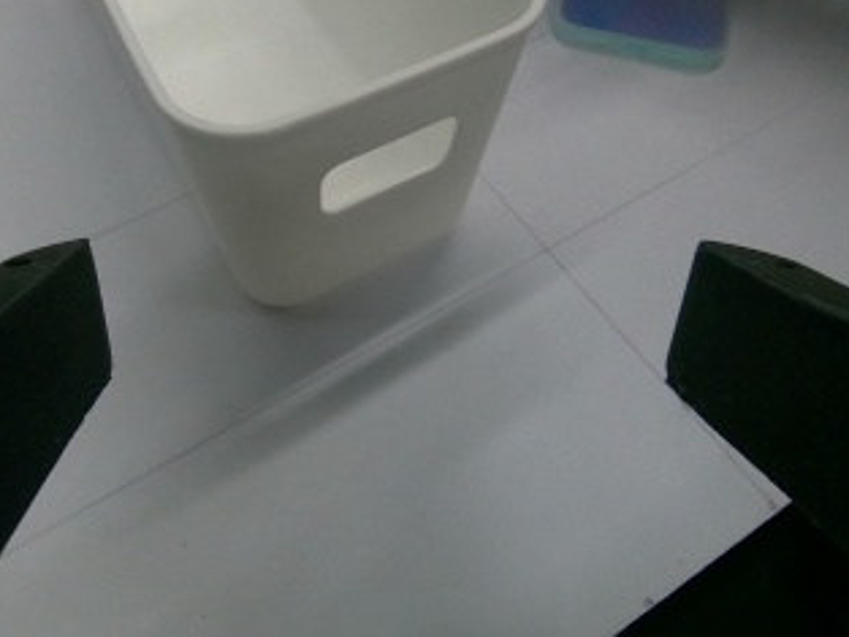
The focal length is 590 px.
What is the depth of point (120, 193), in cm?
23.3
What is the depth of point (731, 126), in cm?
24.3
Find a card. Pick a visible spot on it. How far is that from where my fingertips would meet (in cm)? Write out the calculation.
Where the fingertips would meet: pixel (376, 286), depth ≈ 10.8 cm
Card: pixel (644, 14), depth ≈ 27.3 cm
Ahead = object depth - fingertip depth = 27.3 - 10.8 = 16.5 cm
Right of the fingertips ≈ 13.3 cm
Down from the fingertips ≈ -13.5 cm
Distance = sqrt(ahead^2 + right^2 + down^2) = sqrt(16.5^2 + 13.3^2 + (-13.5)^2) = 25.1 cm
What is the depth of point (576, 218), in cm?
22.4
